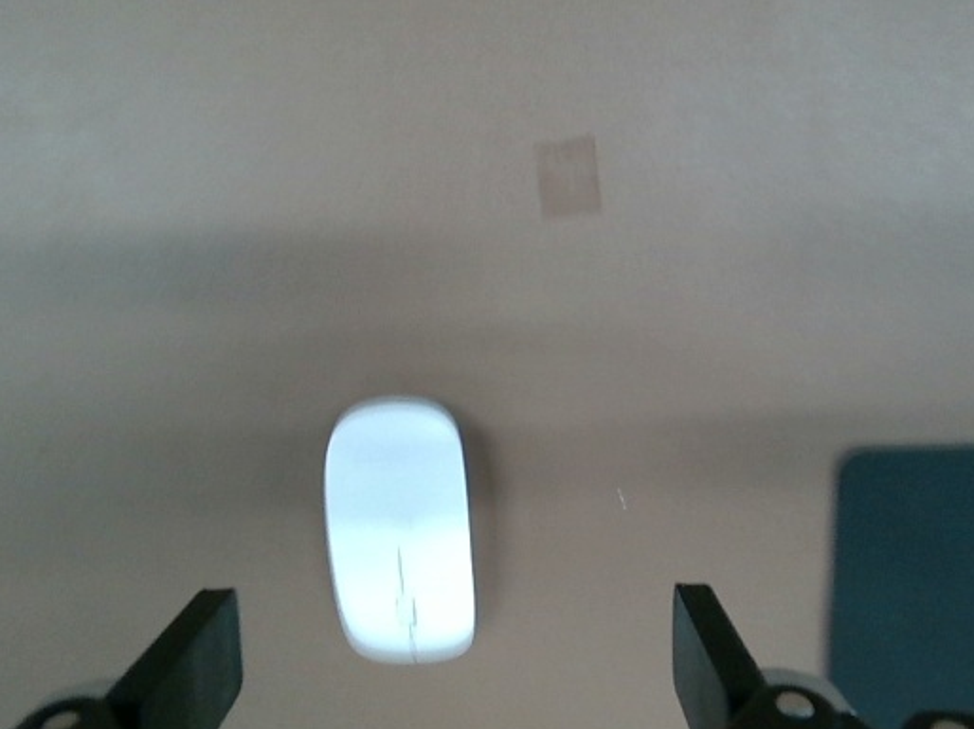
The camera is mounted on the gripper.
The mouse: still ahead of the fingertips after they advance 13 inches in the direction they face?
No
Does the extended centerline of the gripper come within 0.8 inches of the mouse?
No
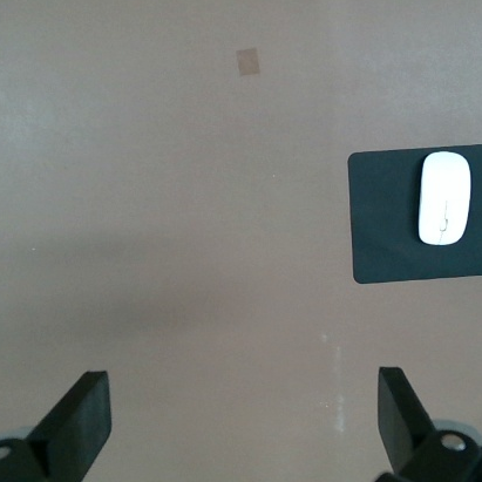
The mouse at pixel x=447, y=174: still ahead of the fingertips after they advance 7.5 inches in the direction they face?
Yes
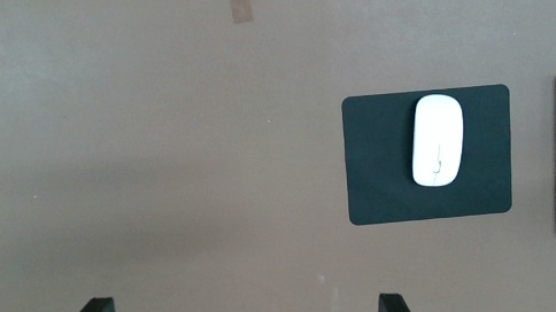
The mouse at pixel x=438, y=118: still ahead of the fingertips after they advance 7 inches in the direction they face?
Yes
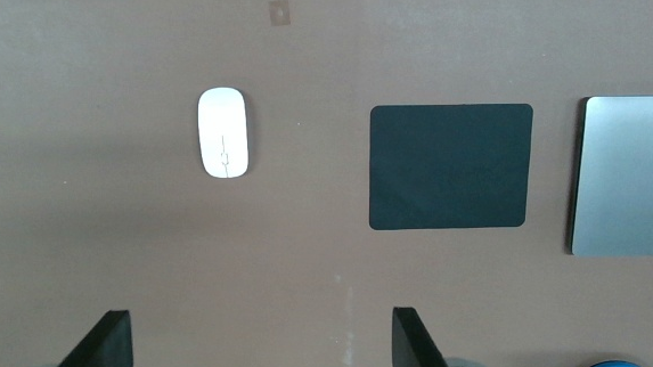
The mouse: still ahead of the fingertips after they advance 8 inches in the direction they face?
Yes
